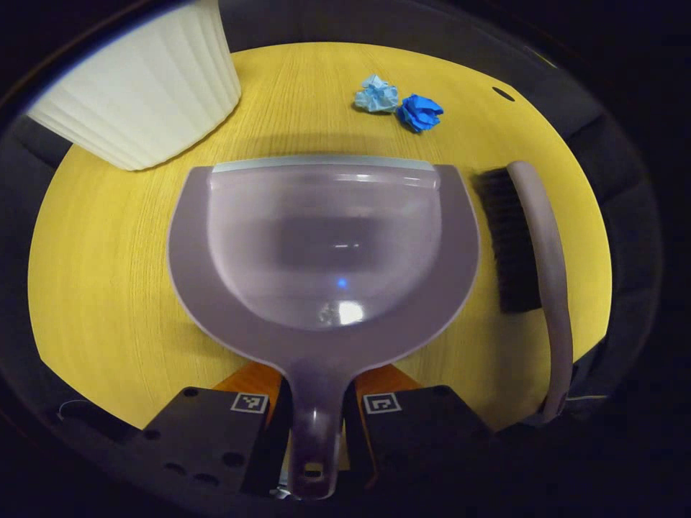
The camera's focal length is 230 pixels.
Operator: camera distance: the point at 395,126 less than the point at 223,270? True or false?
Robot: False
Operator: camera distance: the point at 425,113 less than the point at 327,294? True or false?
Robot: False
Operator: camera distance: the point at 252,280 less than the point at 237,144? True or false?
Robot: True
